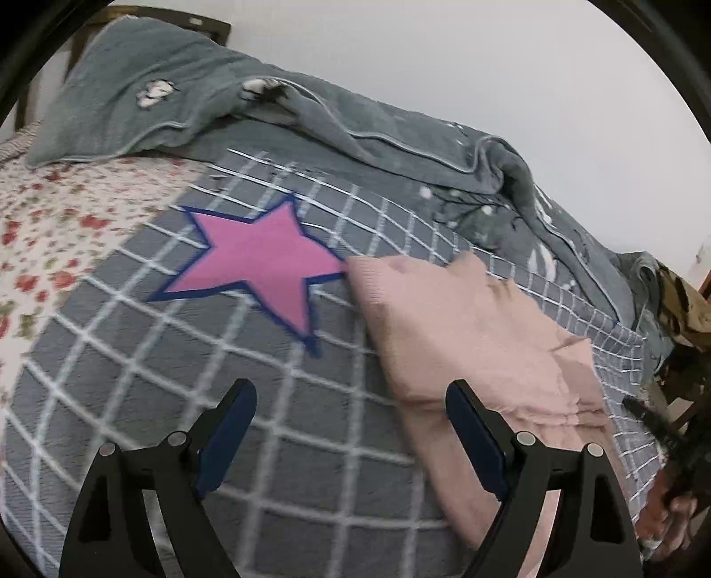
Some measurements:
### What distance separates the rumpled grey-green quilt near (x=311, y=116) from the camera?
30.5 cm

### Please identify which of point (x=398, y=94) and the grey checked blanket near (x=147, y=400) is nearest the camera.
the grey checked blanket near (x=147, y=400)

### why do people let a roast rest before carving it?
resting helps the meat hold on to its juices when it's cut.

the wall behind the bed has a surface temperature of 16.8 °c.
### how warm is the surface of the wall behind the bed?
16.8 °c

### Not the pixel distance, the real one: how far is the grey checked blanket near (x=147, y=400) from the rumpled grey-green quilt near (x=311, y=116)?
37.3 cm

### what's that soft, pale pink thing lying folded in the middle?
it looks like a folded piece of clothing.

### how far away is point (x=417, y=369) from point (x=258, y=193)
23.5 cm

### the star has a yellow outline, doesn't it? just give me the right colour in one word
blue

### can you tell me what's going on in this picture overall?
it's a view over a bed with a dark grey blanket that has a white grid pattern, and a pale pink garment is lying on it. a grey-green quilt is bunched up along the back by the wall, and there's floral fabric on the left. black gripper fingers poke in at the bottom, and a bright star shape sits near the middle.

